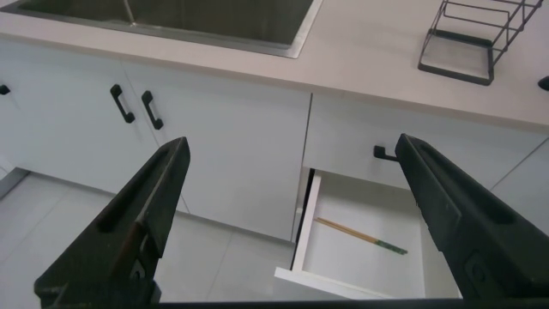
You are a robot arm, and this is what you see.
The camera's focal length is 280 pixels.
Weighing the surface at column 17, row 159 against the drawer seen at column 305, row 224 for camera distance, the nearer is the drawer seen at column 305, row 224.
Comparing how far the surface at column 452, row 60 and the surface at column 152, row 126 are from the camera, the nearer is the surface at column 452, row 60.
From the surface at column 485, row 57 to the drawer seen at column 305, row 224 it is 45.8 centimetres.
Seen from the camera, the surface at column 395, row 248 lies further off than the surface at column 485, row 57 by about 19.5 centimetres.
The surface at column 479, row 143 sits 44.4 centimetres from the camera.
In camera coordinates, the surface at column 340, row 64 has a depth of 44.9 centimetres.
